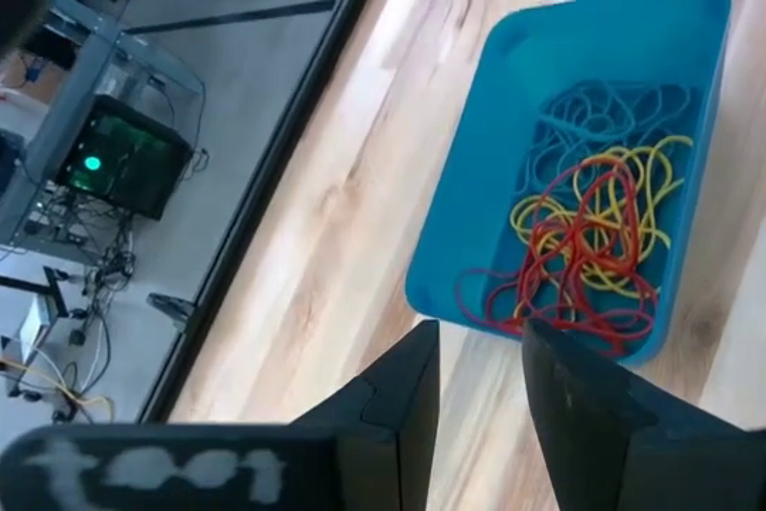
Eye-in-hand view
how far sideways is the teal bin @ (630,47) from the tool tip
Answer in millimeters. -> 96 mm to the right
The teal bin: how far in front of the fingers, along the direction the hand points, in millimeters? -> 189 mm
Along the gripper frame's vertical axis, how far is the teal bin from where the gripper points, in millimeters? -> 81 mm up
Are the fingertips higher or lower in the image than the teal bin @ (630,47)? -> lower
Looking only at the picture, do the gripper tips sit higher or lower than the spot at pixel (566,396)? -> higher
